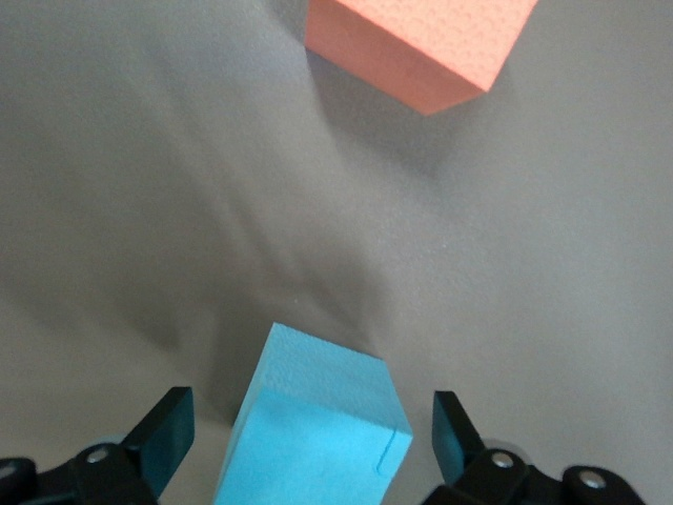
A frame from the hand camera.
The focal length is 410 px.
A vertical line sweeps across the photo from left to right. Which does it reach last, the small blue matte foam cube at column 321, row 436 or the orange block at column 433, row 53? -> The orange block.
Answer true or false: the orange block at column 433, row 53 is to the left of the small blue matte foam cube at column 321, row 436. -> False.
